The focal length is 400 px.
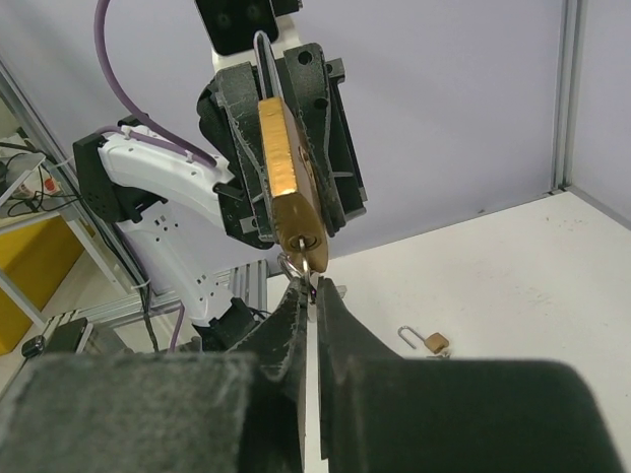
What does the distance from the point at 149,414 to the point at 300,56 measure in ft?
0.729

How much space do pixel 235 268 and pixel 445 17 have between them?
69.3cm

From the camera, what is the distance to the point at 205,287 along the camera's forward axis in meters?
0.582

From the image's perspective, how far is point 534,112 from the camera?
2.765 ft

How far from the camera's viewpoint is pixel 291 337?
88 millimetres

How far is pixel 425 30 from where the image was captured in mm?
730

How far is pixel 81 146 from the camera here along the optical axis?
1.427 feet

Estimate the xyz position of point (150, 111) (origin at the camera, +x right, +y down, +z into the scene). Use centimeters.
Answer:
(-30.9, -23.5, 74.0)

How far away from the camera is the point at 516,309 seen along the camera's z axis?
645 mm

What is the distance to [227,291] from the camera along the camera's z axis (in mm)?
614

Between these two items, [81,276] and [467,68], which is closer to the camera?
[467,68]

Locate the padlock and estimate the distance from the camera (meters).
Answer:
(286, 181), 0.120 meters

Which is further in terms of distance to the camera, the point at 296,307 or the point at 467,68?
the point at 467,68

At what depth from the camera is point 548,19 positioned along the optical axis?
0.745m

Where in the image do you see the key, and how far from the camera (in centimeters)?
(308,269), 13.7 centimeters

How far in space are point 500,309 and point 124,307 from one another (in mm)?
828

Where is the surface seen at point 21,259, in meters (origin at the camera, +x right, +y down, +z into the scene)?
(-1.856, 0.145, 2.480)

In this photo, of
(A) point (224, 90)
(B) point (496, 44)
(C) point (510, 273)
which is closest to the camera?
(A) point (224, 90)

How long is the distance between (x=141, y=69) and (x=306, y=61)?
601mm
